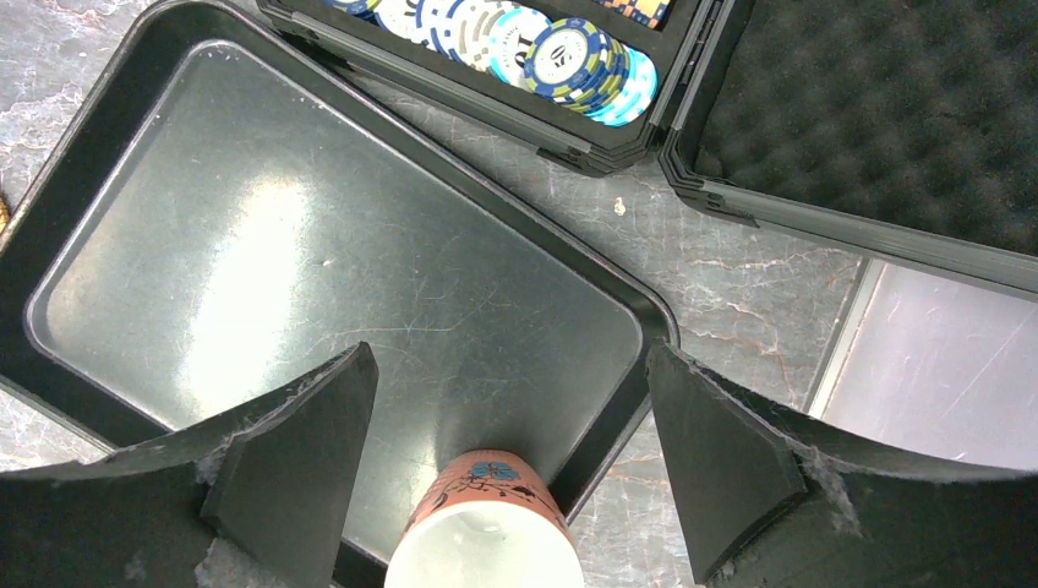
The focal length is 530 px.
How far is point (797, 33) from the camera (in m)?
0.246
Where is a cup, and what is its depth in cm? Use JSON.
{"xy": [487, 538], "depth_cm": 23.4}
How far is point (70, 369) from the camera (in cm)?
30.5
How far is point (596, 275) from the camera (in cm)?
30.2
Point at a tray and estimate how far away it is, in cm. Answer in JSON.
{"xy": [250, 229], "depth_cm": 30.5}
